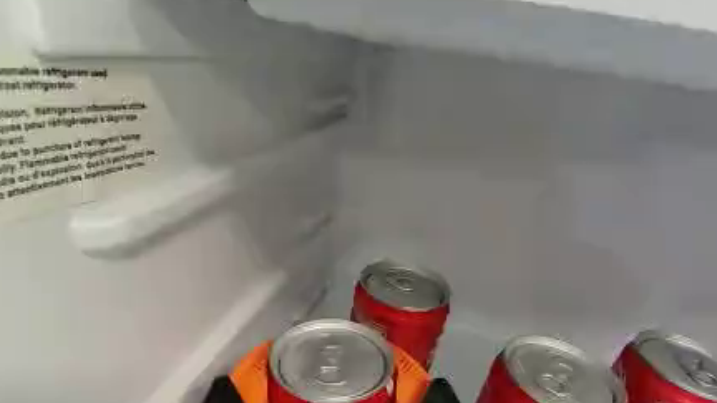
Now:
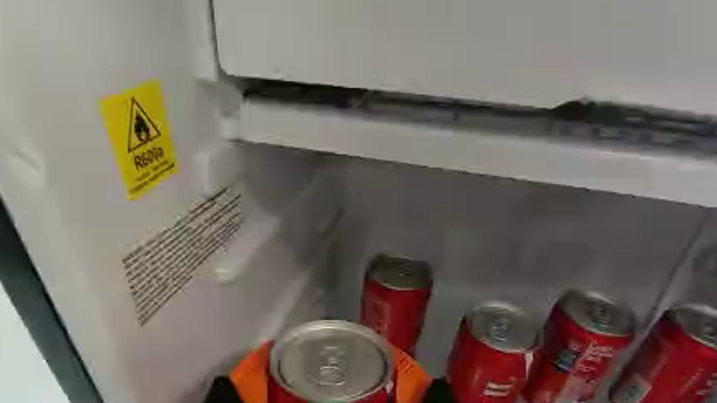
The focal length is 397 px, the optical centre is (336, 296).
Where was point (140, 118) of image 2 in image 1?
out of view
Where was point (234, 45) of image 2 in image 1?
out of view
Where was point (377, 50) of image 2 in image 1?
out of view
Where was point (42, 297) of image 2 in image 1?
out of view
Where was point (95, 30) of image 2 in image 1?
out of view
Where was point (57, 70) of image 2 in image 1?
out of view
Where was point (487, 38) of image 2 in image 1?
out of view
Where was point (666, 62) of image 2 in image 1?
out of view
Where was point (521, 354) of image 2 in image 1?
out of view
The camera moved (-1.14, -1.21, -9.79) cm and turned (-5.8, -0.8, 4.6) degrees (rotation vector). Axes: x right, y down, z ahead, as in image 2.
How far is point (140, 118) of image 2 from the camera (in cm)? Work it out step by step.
In image 1: out of view, so can't triangulate
Depth ≈ 13.4 cm
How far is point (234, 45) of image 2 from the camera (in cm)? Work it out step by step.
In image 1: out of view, so can't triangulate
Depth ≈ 14.6 cm
